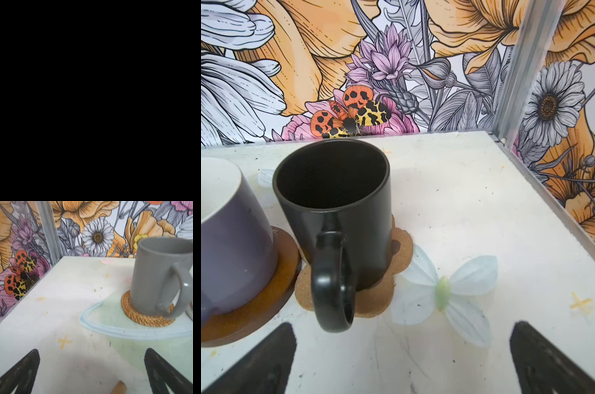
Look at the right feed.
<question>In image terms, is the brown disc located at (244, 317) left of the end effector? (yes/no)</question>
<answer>Yes</answer>
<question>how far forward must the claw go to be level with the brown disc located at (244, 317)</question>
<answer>63 millimeters</answer>
